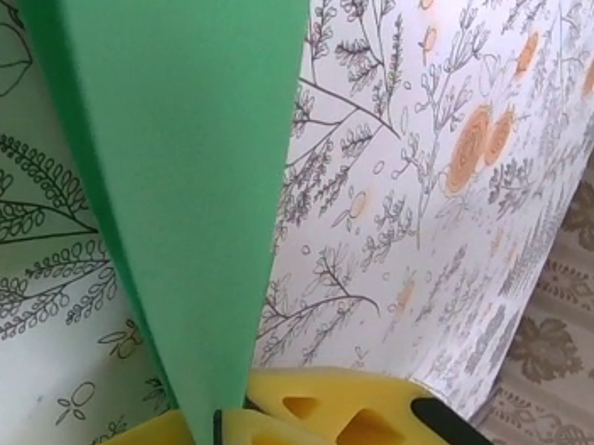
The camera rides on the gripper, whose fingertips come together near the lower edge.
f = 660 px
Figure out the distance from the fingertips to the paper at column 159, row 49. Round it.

6 centimeters

